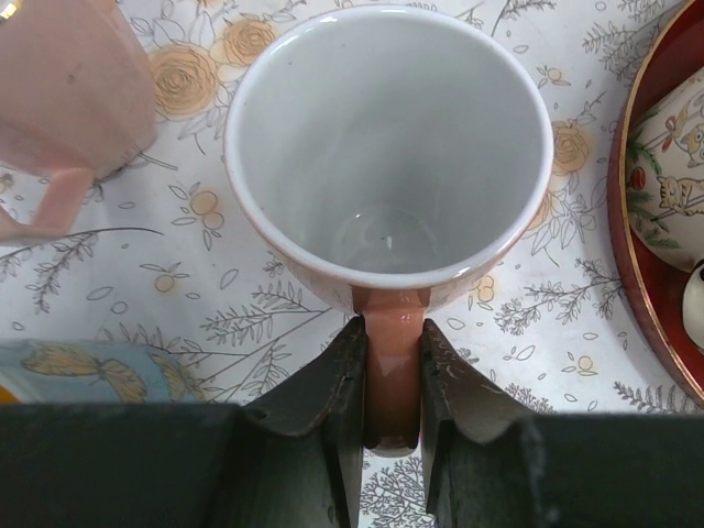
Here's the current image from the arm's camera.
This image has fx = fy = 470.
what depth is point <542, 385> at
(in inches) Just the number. 8.9
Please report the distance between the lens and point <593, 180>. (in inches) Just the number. 9.6
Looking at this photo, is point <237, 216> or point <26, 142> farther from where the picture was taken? point <237, 216>
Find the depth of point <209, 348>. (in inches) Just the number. 8.9
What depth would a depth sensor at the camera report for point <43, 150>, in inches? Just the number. 7.0
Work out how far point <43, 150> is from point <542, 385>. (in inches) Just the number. 9.1
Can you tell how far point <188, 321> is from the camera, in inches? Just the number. 9.0
